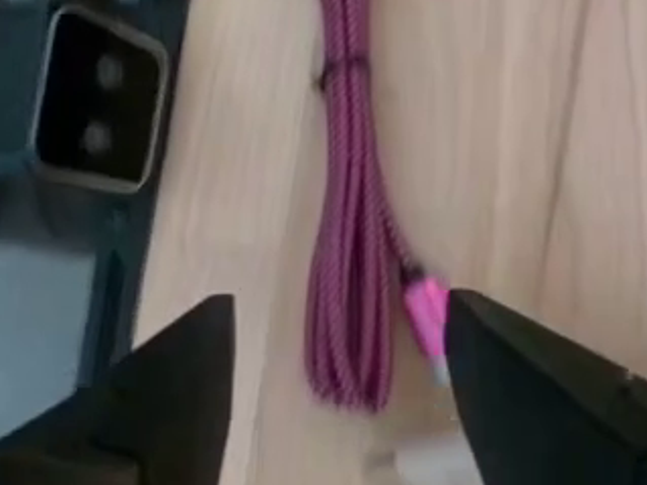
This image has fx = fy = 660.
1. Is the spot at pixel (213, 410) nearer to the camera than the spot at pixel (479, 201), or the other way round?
the spot at pixel (213, 410)
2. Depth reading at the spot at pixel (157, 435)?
63 mm
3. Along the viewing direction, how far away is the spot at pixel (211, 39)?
185 mm
